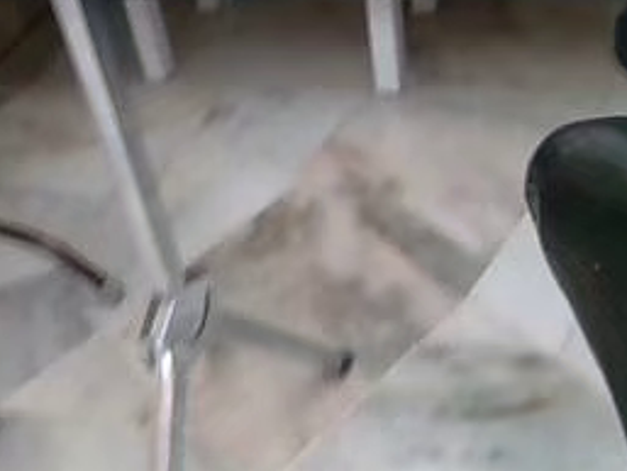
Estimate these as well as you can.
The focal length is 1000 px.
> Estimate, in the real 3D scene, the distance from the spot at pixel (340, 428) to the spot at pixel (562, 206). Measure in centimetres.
Roughly 99.1 centimetres
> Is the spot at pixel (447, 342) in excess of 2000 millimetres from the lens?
No
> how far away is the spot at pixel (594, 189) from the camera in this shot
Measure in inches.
Roughly 3.7 inches
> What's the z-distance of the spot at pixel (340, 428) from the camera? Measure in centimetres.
Roughly 107.1 centimetres
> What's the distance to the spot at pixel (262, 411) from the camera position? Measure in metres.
Roughly 1.098 metres
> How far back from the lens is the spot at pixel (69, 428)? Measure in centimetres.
Roughly 111.3 centimetres
